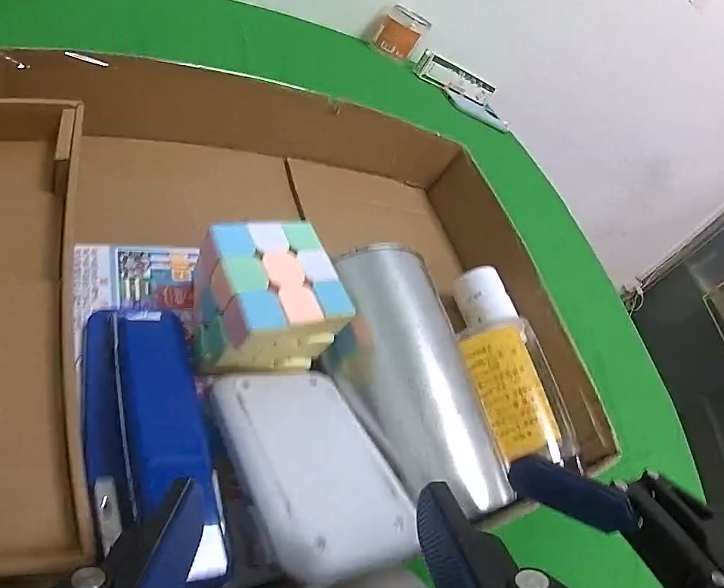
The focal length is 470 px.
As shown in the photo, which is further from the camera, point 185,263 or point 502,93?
point 502,93

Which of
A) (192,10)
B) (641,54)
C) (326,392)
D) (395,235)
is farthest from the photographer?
(641,54)

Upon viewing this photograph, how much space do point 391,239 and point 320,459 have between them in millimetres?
271

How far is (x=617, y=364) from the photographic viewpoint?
59.8 cm

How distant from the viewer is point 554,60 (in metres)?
1.040

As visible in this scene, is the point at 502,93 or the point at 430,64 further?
the point at 502,93

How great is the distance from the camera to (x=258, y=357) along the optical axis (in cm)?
21.5

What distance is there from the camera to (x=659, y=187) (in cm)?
164.2

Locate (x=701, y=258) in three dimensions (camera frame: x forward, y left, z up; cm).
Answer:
(212.3, -192.8, 27.7)

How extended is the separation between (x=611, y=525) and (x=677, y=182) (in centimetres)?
205.5

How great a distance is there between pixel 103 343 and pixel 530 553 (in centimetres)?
34.0

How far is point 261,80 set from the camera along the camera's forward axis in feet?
1.177

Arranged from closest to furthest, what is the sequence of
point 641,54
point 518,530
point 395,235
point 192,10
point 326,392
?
point 326,392, point 518,530, point 395,235, point 192,10, point 641,54

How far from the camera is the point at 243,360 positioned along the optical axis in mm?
212

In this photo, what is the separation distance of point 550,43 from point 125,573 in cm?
127.2

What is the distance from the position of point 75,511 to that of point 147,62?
317mm

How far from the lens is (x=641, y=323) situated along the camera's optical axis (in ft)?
8.047

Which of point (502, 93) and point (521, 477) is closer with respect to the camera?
point (521, 477)

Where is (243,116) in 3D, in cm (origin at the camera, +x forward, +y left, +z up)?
(37.8, 9.8, 15.8)

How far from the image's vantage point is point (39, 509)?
133 mm

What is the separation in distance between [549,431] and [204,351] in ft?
0.672

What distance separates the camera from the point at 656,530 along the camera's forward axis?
131 millimetres

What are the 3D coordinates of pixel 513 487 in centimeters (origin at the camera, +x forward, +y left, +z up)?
(18.9, -7.0, -8.4)
